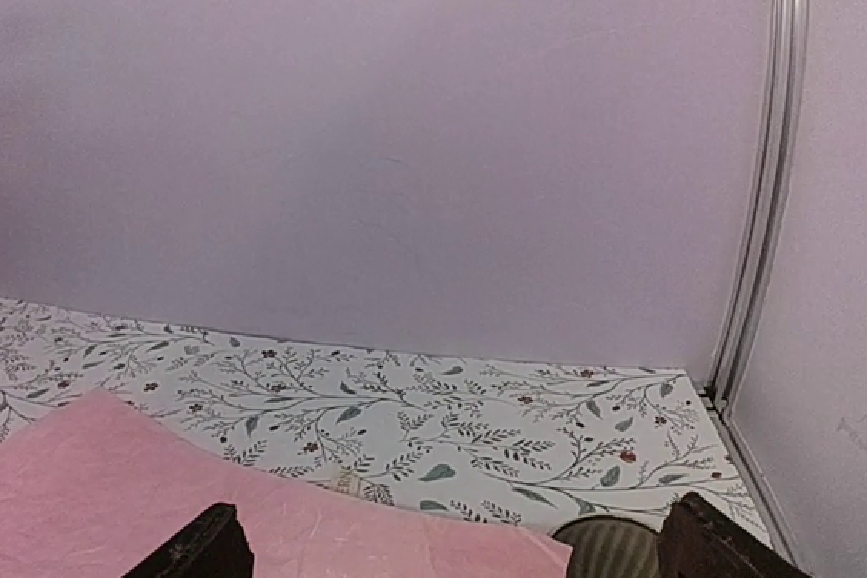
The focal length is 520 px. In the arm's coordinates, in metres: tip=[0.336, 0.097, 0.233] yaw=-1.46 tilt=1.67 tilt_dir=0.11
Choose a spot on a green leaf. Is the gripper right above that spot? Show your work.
Green leaf: at (440, 472)
Going straight down, the gripper lands: below the picture
Offset right in the picture ~ -0.003 m
Offset up in the picture ~ 0.266 m
Picture right, in the arm's axes = (cos(yaw), sin(yaw)) = (cos(-1.46), sin(-1.46)) = (0.111, -0.994)
Picture up, in the arm's axes = (-sin(yaw), cos(yaw)) = (0.994, 0.111)
Move = offset right * picture right + offset up * picture up = -0.003 * (0.111, -0.994) + 0.266 * (0.994, 0.111) = (0.264, 0.033) m
New position = tip + move = (0.336, 0.097) + (0.264, 0.033) = (0.600, 0.130) m
Distance to move = sqrt(0.264**2 + 0.033**2) = 0.266 m
Lined up (within 0.02 m)? 0.266 >= 0.02, so no
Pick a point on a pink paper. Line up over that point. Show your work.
Pink paper: at (93, 484)
Going straight down, the gripper lands: below the picture
Offset right in the picture ~ -0.300 m
Offset up in the picture ~ 0.197 m
Picture right, in the arm's axes = (cos(yaw), sin(yaw)) = (cos(-1.46), sin(-1.46)) = (0.111, -0.994)
Picture up, in the arm's axes = (-sin(yaw), cos(yaw)) = (0.994, 0.111)
Move = offset right * picture right + offset up * picture up = -0.300 * (0.111, -0.994) + 0.197 * (0.994, 0.111) = (0.163, 0.320) m
New position = tip + move = (0.336, 0.097) + (0.163, 0.320) = (0.499, 0.417) m
Distance to move = sqrt(0.163**2 + 0.320**2) = 0.359 m
Already lined up (within 0.02 m)? 0.359 >= 0.02, so no
